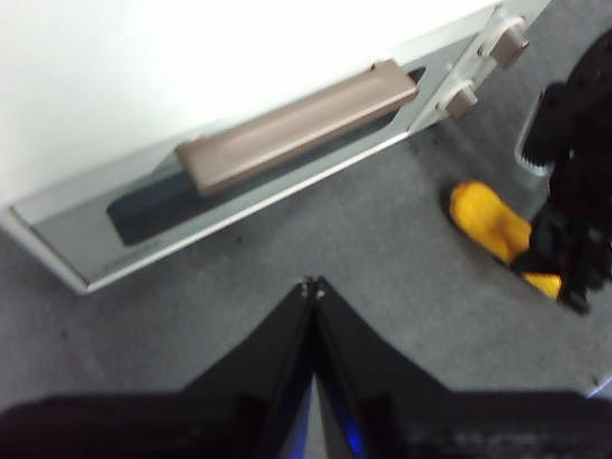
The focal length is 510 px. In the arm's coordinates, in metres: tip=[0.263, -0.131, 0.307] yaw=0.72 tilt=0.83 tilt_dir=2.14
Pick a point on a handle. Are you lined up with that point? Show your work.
Handle: pixel (218, 161)
Spot straight below the gripper: (255, 404)
Offset right in the image ≈ -0.032 m
Offset up in the image ≈ 0.097 m
Image right, in the arm's axes = (cos(yaw), sin(yaw)) = (cos(0.72), sin(0.72)) = (0.752, 0.659)
Image up, in the arm's axes = (-sin(yaw), cos(yaw)) = (-0.659, 0.752)
Move = offset right × image right + offset up × image up = -0.032 × (0.752, 0.659) + 0.097 × (-0.659, 0.752) = (-0.088, 0.052) m
Goal = tip + move = (0.263, -0.131) + (-0.088, 0.052) = (0.175, -0.079) m
Length of the move = √((-0.088)² + 0.052²) = 0.102 m
Lined up (within 0.02 m)? 0.102 ≥ 0.02, so no
